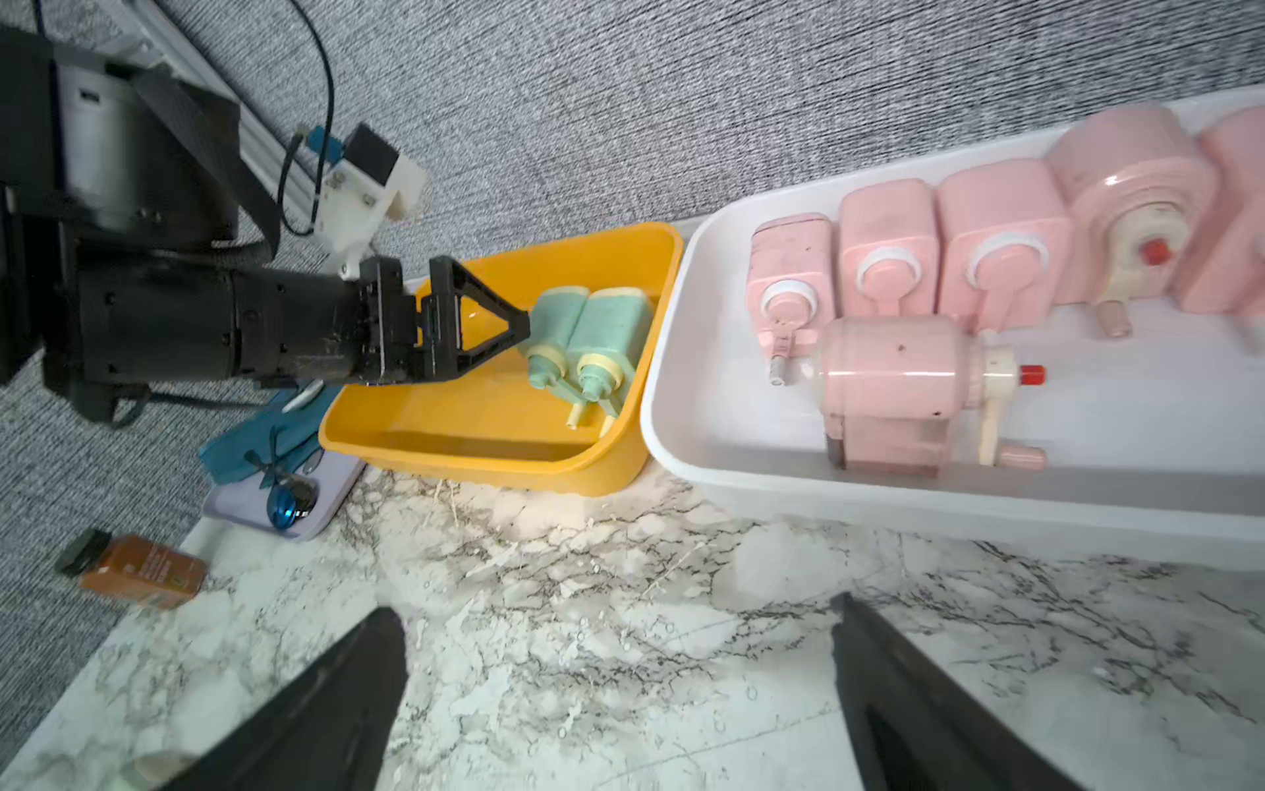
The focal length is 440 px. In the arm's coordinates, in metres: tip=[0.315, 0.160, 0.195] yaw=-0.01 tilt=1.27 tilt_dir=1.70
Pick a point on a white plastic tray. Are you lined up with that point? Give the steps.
White plastic tray: at (1140, 413)
Spot straight below the gripper: (770, 759)
Error right in the image ~ 0.222 m
Error up in the image ~ 0.124 m
Image right, in the arm's axes = (cos(yaw), sin(yaw)) = (cos(-0.01), sin(-0.01)) = (1.000, -0.010)
Image up, in the arm's axes = (-sin(yaw), cos(yaw)) = (0.010, 1.000)
Move = error right * image right + error up * image up = 0.222 * (1.000, -0.010) + 0.124 * (0.010, 1.000) = (0.223, 0.122) m
Target = tip + move = (0.315, 0.160) + (0.223, 0.122) = (0.538, 0.282) m
Distance to move = sqrt(0.223**2 + 0.122**2) = 0.254 m
Lined up (within 0.02 m)? 0.254 >= 0.02, so no
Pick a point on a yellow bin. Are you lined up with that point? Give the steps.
Yellow bin: at (481, 430)
Spot straight below the gripper: (770, 759)
Error right in the image ~ -0.237 m
Error up in the image ~ 0.262 m
Image right, in the arm's axes = (cos(yaw), sin(yaw)) = (cos(-0.01), sin(-0.01)) = (1.000, -0.010)
Image up, in the arm's axes = (-sin(yaw), cos(yaw)) = (0.010, 1.000)
Move = error right * image right + error up * image up = -0.237 * (1.000, -0.010) + 0.262 * (0.010, 1.000) = (-0.234, 0.264) m
Target = tip + move = (0.315, 0.160) + (-0.234, 0.264) = (0.081, 0.424) m
Distance to move = sqrt((-0.234)**2 + 0.264**2) = 0.353 m
Lined up (within 0.02 m)? 0.353 >= 0.02, so no
